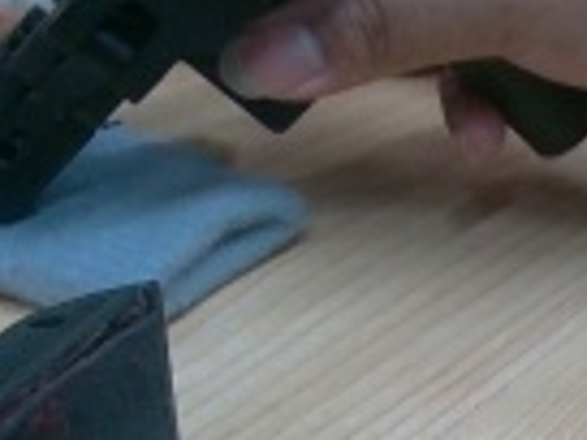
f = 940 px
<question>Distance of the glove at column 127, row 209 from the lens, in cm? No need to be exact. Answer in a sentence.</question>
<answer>The distance between the lens and the glove at column 127, row 209 is 24 cm.</answer>
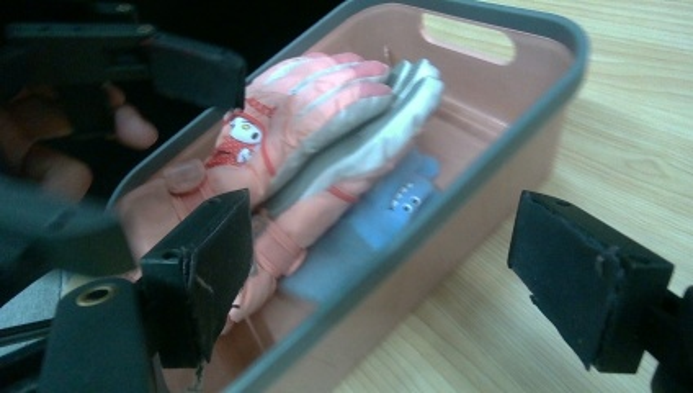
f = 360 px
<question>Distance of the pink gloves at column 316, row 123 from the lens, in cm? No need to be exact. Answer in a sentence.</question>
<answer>The distance between the lens and the pink gloves at column 316, row 123 is 19 cm.</answer>
